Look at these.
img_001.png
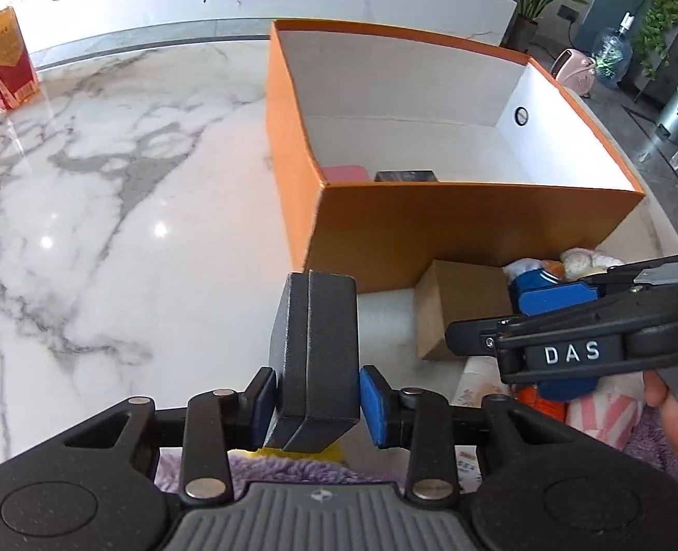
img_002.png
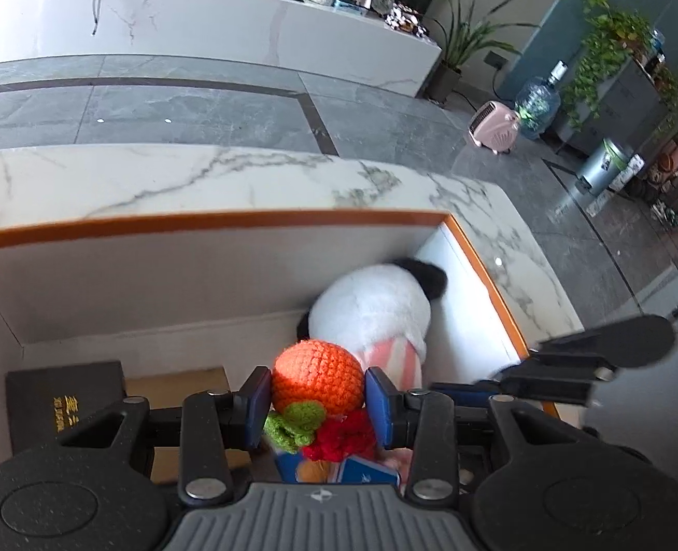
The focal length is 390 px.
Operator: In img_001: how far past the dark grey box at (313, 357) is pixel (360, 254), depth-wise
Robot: around 8.6 cm
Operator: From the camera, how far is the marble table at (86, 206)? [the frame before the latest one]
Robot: around 28.5 cm
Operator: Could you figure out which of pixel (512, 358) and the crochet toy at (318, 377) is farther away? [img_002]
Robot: pixel (512, 358)
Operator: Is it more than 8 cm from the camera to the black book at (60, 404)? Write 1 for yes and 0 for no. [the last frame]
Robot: 1
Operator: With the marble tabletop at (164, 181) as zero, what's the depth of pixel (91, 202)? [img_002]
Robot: around -4.5 cm
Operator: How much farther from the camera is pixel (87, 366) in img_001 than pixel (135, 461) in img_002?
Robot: 15.2 cm
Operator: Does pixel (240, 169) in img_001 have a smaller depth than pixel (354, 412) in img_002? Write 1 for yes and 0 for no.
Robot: 0
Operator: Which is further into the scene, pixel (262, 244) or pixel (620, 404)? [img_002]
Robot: pixel (262, 244)
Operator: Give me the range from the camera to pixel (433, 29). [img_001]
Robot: around 154.6 cm
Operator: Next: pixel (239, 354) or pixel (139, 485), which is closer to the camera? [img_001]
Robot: pixel (139, 485)
